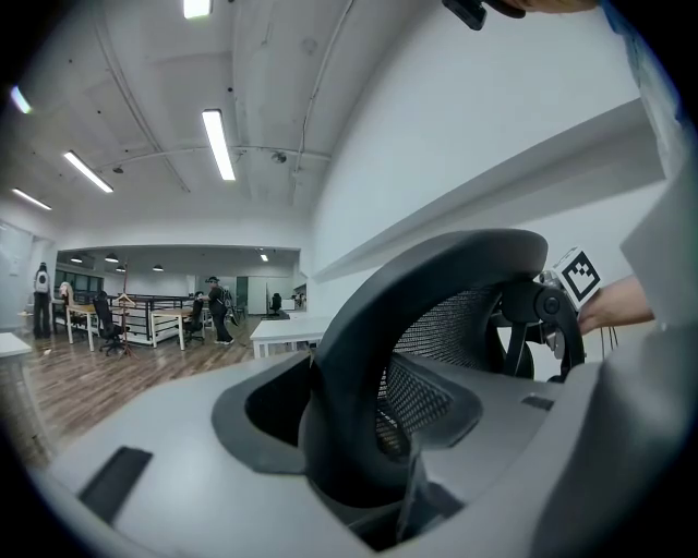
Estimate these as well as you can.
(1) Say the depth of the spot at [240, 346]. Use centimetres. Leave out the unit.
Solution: 310.4
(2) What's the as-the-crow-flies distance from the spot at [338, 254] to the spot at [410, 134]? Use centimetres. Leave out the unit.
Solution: 121.1
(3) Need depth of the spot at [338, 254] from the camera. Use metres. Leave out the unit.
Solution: 1.686
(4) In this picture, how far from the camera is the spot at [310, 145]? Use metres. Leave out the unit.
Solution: 1.842
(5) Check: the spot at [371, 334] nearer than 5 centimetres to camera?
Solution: no
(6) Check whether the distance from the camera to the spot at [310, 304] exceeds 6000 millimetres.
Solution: no
